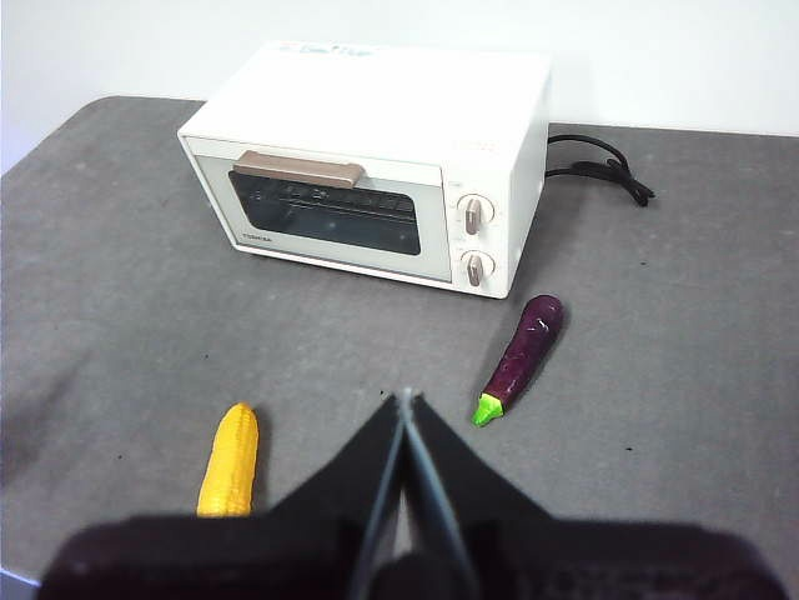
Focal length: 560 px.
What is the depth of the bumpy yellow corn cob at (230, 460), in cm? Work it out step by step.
True size ≈ 4.1 cm
Edges: (210, 458), (255, 463)
Size in pixels = sqrt((255 - 210)^2 + (463 - 458)^2) = 45 px
Depth = focal length * true size / size in pixels = 560 * 4.1 / 45 = 51.0 cm
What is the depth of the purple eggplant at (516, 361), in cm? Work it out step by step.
True size ≈ 3.5 cm
Edges: (503, 355), (534, 370)
Size in pixels = sqrt((534 - 503)^2 + (370 - 355)^2) = 34 px
Depth = focal length * true size / size in pixels = 560 * 3.5 / 34 = 57.6 cm
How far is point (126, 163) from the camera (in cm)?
93.4
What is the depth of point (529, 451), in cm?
53.6
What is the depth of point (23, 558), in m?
0.52
